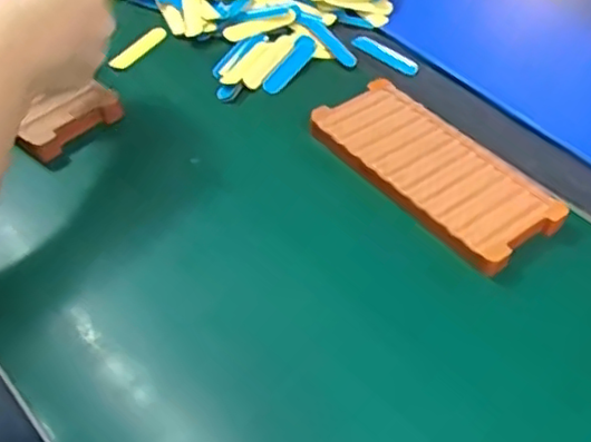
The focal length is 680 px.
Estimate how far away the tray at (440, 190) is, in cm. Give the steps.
Endpoints: (314, 108), (512, 255)
Actual size ≈ 16.5 cm
Size in pixels = √((512 − 314)² + (255 − 108)²) = 247 px
Distance = focal length × actual size ÷ size in pixels = 680 × 16.5 ÷ 247 = 45.4 cm
